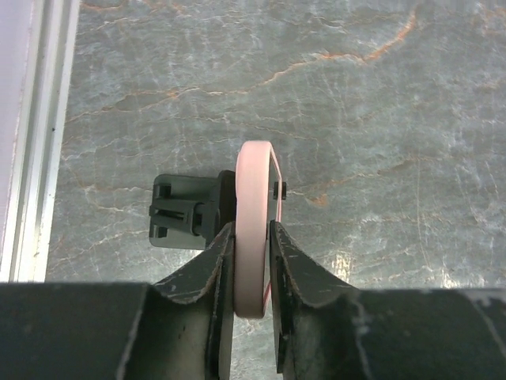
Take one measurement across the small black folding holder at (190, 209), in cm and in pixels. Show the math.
Physical size ≈ 6.8 cm
Edge pixels: (192, 176), (192, 248)
Size in the image = 248 - 176 = 72 px
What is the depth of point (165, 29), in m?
0.31
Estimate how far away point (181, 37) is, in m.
0.31
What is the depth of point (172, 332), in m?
0.05
